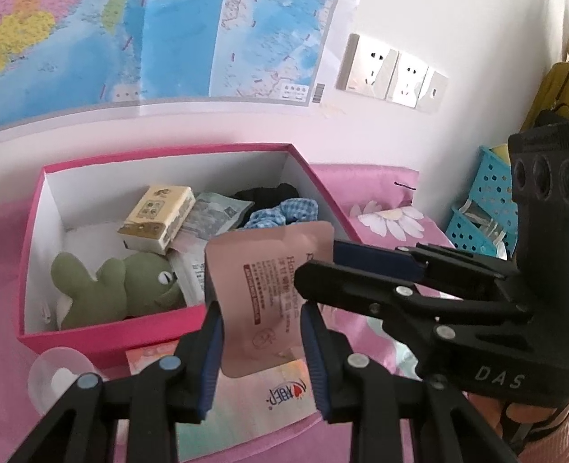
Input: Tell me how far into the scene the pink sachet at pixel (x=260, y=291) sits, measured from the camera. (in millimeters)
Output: 119 mm.
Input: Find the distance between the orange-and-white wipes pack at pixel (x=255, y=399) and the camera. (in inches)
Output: 6.3 in.
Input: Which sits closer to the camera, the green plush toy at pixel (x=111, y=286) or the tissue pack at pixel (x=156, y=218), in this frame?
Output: The green plush toy.
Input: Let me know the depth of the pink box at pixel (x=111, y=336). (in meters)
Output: 0.138 m.
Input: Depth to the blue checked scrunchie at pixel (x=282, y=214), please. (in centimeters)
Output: 27.9 cm.
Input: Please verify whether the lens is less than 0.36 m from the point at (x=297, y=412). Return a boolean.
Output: True
